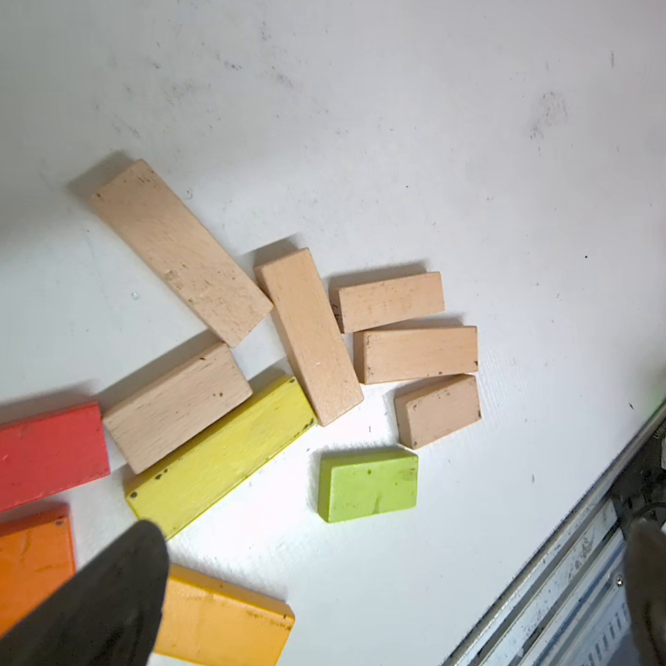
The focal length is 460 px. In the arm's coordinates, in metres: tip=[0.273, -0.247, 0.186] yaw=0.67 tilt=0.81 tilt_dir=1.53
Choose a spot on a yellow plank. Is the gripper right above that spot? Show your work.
Yellow plank: at (225, 452)
Spot straight below the gripper: (213, 429)
Gap right in the image ≈ 0.006 m
Gap up in the image ≈ -0.011 m
Image right, in the arm's axes = (cos(yaw), sin(yaw)) = (cos(0.67), sin(0.67)) = (0.784, 0.621)
Image up, in the arm's axes = (-sin(yaw), cos(yaw)) = (-0.621, 0.784)
Move = gap right · image right + gap up · image up = 0.006 · (0.784, 0.621) + (-0.011) · (-0.621, 0.784) = (0.012, -0.005) m
Goal = tip + move = (0.273, -0.247) + (0.012, -0.005) = (0.285, -0.252) m
Length of the move = √(0.012² + (-0.005)²) = 0.013 m
Lined up (within 0.02 m)? 0.013 < 0.02, so yes
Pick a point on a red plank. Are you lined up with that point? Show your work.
Red plank: at (4, 466)
Spot straight below the gripper: (213, 429)
Gap right in the image ≈ -0.077 m
Gap up in the image ≈ -0.005 m
Image right, in the arm's axes = (cos(yaw), sin(yaw)) = (cos(0.67), sin(0.67)) = (0.784, 0.621)
Image up, in the arm's axes = (-sin(yaw), cos(yaw)) = (-0.621, 0.784)
Move = gap right · image right + gap up · image up = -0.077 · (0.784, 0.621) + (-0.005) · (-0.621, 0.784) = (-0.057, -0.052) m
Goal = tip + move = (0.273, -0.247) + (-0.057, -0.052) = (0.216, -0.299) m
Length of the move = √((-0.057)² + (-0.052)²) = 0.077 m
Lined up (within 0.02 m)? 0.077 ≥ 0.02, so no
